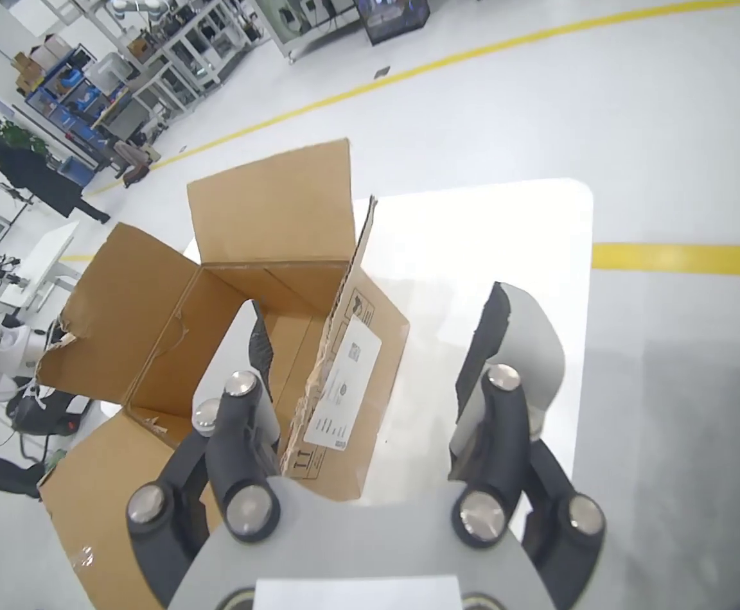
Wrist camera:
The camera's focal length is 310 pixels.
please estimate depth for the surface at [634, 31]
About 1321 millimetres.

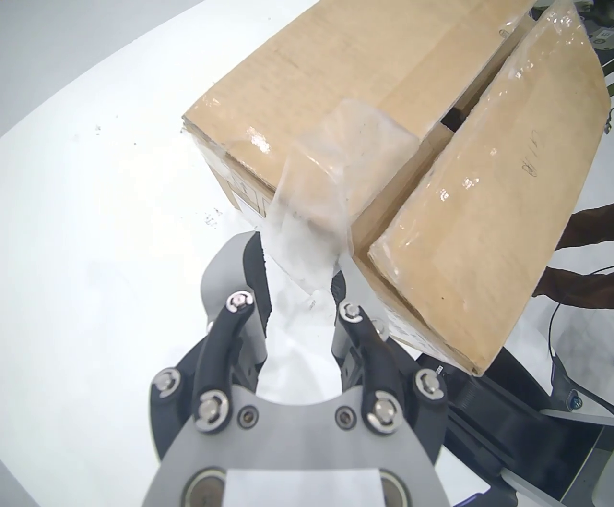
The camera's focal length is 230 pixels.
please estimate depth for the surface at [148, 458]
About 253 millimetres.

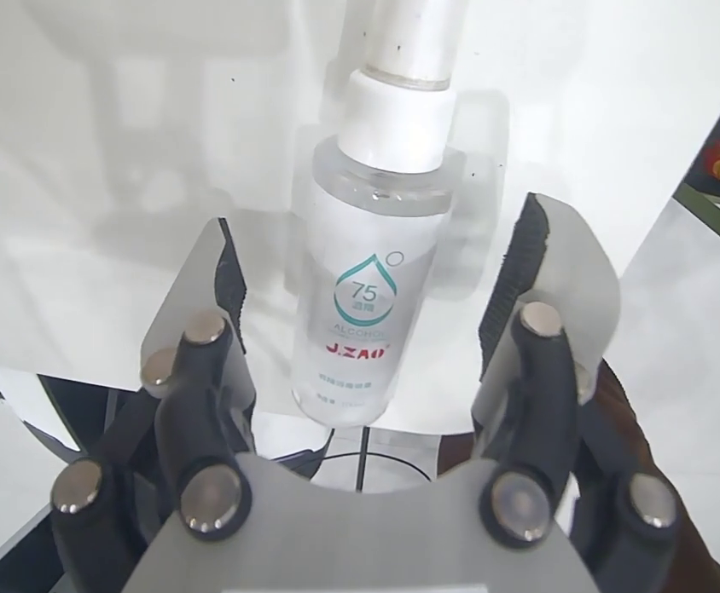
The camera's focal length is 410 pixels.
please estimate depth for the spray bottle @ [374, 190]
About 95 millimetres.

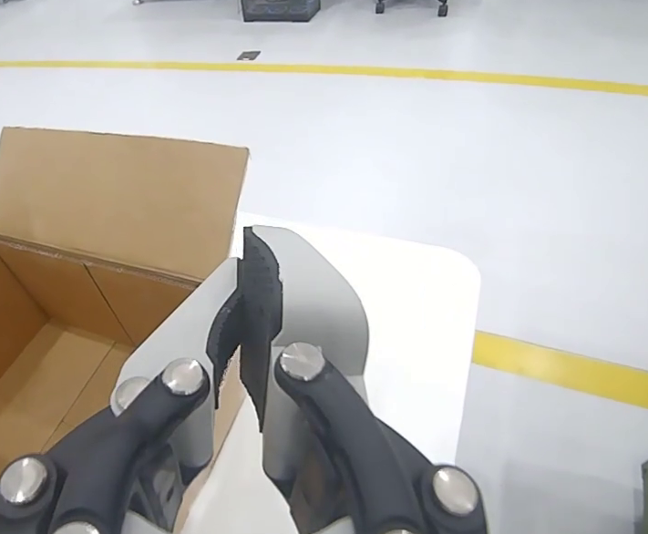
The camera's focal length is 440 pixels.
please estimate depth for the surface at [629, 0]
About 2772 millimetres.

